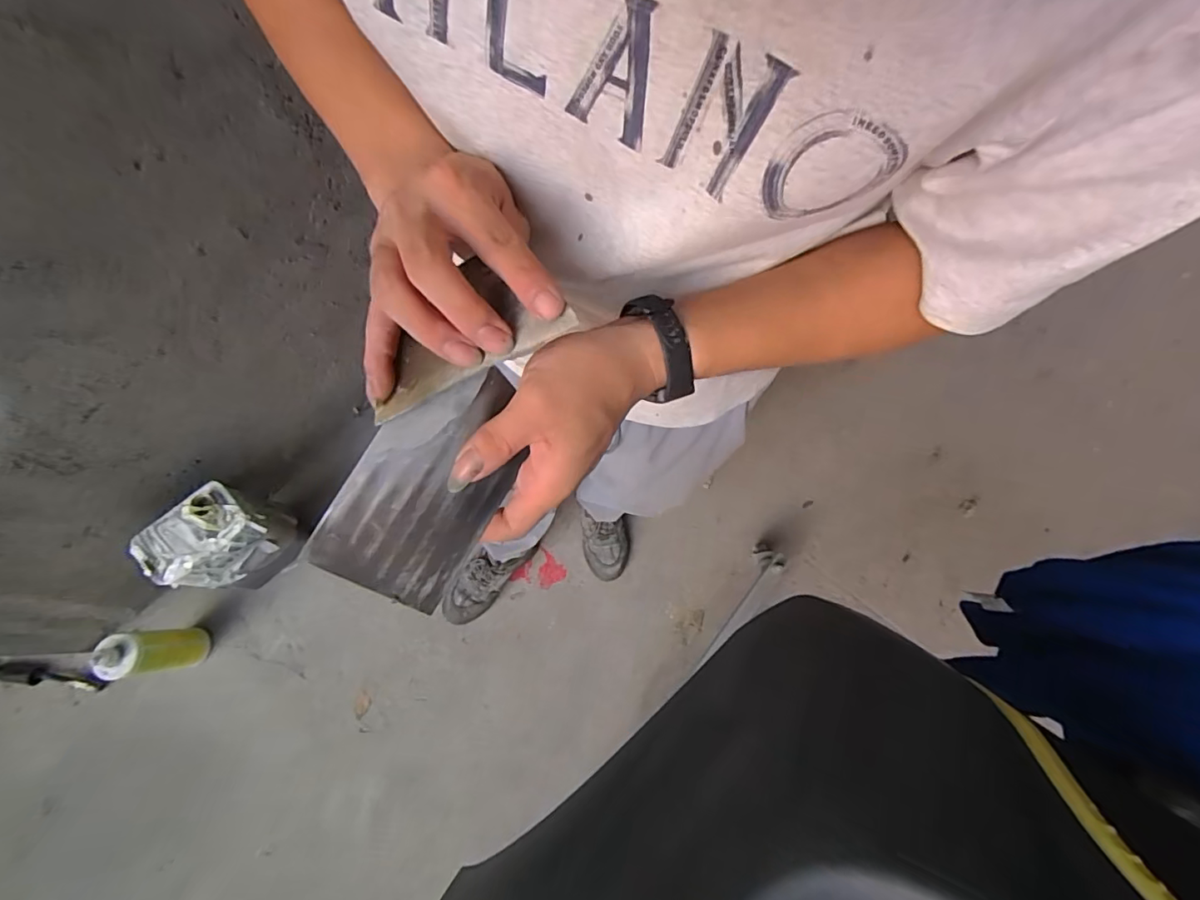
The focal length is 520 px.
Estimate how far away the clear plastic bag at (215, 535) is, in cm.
108.6
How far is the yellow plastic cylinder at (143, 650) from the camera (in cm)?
103.8
